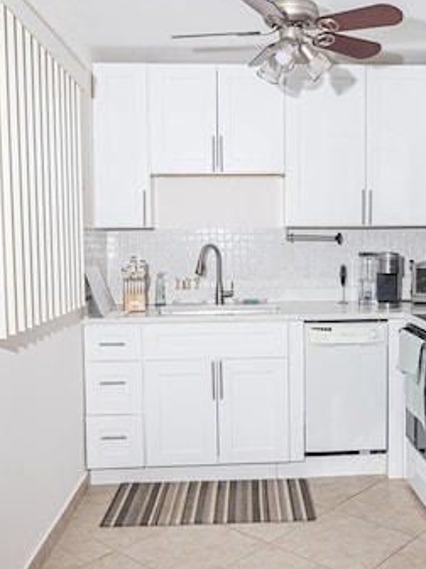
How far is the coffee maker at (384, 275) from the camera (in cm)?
349.0
